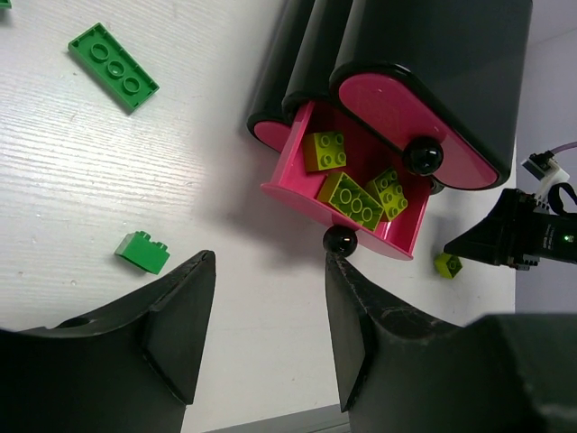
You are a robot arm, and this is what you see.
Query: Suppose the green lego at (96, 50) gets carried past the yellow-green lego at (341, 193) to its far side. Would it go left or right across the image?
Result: Right
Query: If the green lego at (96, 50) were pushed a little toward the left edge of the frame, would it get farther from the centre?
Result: Yes
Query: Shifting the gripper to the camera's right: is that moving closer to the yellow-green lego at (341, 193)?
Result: Yes
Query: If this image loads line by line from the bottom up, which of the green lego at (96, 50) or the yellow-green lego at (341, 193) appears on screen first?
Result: The yellow-green lego
